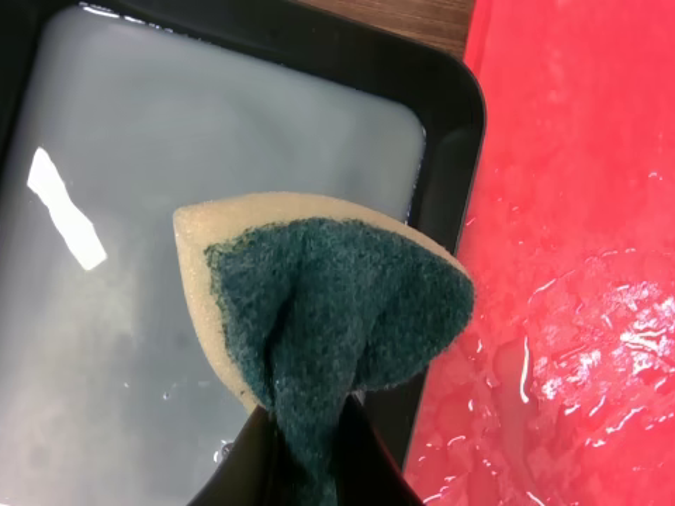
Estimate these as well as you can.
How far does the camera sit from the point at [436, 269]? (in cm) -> 8.8 cm
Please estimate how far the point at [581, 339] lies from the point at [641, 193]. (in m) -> 0.082 m
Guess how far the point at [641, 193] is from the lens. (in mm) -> 241 mm
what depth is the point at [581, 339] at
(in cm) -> 23.4 cm
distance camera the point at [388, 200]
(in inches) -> 8.3 in
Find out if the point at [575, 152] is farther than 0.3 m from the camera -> nope
